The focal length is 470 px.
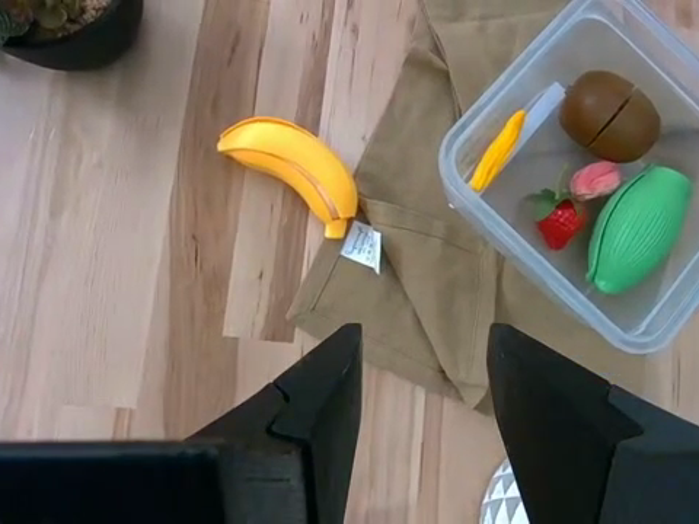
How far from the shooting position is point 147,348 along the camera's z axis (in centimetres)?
29.9

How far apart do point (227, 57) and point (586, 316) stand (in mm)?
283

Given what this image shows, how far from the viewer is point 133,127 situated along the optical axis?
0.318 metres

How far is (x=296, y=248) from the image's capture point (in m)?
0.313

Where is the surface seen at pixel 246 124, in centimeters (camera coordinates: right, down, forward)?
(-6.2, -8.4, 29.7)

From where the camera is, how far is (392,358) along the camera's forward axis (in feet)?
1.003

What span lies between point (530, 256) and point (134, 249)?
9.46 inches

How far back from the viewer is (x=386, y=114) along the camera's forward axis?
328 mm

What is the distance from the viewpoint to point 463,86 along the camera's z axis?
0.323 m

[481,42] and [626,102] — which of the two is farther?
[481,42]

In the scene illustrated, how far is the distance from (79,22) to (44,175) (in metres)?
0.099

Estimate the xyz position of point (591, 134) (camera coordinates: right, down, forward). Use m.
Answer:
(0.159, -0.084, 0.296)

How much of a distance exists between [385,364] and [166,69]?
0.243 m

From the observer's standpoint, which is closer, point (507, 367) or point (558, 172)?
point (507, 367)

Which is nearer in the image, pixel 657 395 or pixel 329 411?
pixel 329 411

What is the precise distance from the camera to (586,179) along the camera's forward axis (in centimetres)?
30.4

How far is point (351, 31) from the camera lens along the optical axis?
1.102 feet

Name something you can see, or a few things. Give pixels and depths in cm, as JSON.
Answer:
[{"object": "strawberry", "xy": [559, 223], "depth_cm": 29.4}, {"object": "green fruit", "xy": [637, 230], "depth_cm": 28.2}, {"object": "kiwi", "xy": [613, 115], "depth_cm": 28.6}]
